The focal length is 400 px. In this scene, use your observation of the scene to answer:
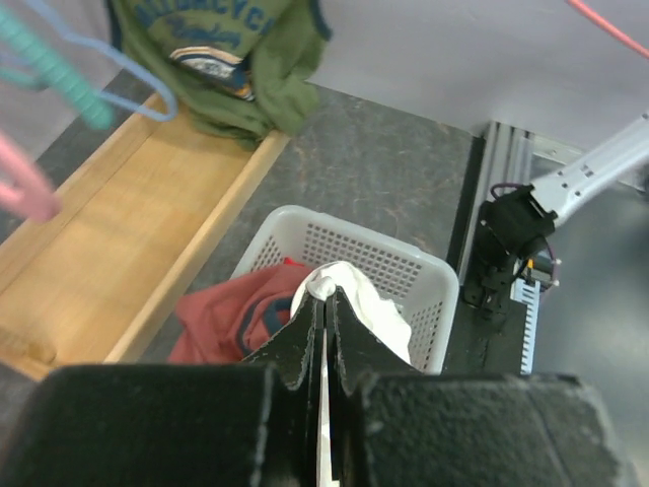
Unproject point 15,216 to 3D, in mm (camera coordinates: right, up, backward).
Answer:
(-490, 44, -612)

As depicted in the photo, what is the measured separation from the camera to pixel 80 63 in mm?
700

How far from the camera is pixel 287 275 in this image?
0.480 m

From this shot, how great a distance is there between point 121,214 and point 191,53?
0.268m

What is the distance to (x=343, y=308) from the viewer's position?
0.118 m

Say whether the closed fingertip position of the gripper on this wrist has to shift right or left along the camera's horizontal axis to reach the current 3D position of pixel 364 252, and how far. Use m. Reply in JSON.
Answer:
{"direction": "right", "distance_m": 0.048}

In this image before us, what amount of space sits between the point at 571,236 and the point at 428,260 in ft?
1.102

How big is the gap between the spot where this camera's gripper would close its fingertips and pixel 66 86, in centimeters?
18.0

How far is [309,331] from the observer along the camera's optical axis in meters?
0.099

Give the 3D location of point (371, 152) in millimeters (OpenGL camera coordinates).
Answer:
(76, 170, -736)

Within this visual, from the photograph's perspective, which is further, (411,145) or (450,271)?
(411,145)

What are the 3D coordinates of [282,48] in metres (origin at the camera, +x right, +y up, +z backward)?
(-0.069, 0.281, -0.565)

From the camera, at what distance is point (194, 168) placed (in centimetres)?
67.6

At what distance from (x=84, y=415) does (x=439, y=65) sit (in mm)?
812

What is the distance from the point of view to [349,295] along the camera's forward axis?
39.4 centimetres

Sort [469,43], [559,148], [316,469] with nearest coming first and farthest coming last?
[316,469], [469,43], [559,148]

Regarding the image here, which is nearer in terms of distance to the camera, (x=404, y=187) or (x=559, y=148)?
(x=404, y=187)

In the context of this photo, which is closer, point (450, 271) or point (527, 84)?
point (450, 271)

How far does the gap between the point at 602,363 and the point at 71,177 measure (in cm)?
84.0

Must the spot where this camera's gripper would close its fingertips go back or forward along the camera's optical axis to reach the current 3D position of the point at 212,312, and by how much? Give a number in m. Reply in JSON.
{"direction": "forward", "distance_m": 0.271}

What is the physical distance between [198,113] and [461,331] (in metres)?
0.547

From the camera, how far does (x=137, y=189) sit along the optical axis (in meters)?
0.647

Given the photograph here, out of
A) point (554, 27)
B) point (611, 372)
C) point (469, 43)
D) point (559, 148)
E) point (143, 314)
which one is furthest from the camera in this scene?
point (559, 148)

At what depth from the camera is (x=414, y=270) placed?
53.3 cm

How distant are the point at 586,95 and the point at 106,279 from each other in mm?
846

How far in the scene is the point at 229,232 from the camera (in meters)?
0.630

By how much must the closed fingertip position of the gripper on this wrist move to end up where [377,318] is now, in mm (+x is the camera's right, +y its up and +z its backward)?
(48, -54, -244)
